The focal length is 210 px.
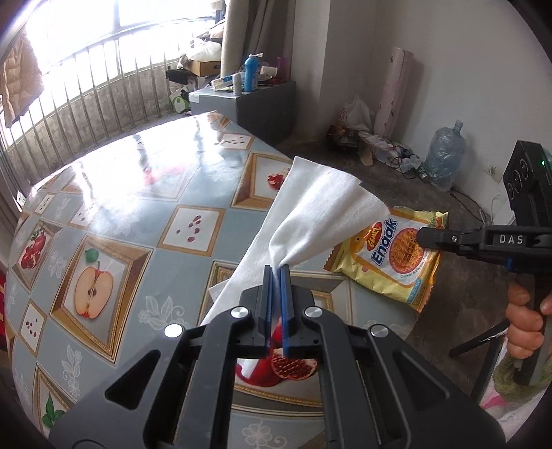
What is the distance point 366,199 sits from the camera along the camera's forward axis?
129 millimetres

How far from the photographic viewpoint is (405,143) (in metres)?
1.467

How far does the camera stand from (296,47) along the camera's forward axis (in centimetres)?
108.5

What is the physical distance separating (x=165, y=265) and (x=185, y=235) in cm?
4.3

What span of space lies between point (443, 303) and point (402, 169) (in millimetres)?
939

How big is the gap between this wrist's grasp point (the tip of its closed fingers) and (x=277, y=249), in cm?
1.8

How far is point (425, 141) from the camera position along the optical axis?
4.326ft

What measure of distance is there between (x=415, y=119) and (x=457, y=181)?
592 millimetres

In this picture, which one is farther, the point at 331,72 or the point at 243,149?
the point at 331,72

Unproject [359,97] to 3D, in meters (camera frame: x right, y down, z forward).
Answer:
(0.625, -0.953, 1.359)

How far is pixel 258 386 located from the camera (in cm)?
13.0

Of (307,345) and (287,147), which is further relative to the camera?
(287,147)

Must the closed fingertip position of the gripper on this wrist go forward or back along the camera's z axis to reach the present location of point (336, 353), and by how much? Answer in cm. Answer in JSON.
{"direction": "back", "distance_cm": 7.4}

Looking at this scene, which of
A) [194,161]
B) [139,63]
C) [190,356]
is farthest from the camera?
[139,63]

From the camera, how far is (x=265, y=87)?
3.225 feet

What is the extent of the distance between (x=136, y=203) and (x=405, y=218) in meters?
0.326

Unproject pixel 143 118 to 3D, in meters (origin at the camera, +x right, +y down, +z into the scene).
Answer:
(-1.438, -1.111, 1.779)

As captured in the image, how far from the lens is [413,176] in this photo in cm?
126.4

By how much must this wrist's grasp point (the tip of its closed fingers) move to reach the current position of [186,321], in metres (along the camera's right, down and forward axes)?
(-0.079, 0.051, 0.032)

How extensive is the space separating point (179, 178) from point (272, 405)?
0.305 metres

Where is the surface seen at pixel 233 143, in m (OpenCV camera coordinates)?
(-0.080, -0.143, 0.367)

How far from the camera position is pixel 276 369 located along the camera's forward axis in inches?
5.53

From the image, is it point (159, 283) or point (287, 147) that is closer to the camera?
point (159, 283)

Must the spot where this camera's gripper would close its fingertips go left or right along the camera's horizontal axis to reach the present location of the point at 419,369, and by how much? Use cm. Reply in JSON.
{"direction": "right", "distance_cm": 4.6}

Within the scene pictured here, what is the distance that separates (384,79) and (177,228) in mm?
1736

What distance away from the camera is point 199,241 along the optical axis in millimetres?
220

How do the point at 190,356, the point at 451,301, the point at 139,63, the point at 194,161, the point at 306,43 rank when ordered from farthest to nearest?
1. the point at 139,63
2. the point at 306,43
3. the point at 451,301
4. the point at 194,161
5. the point at 190,356
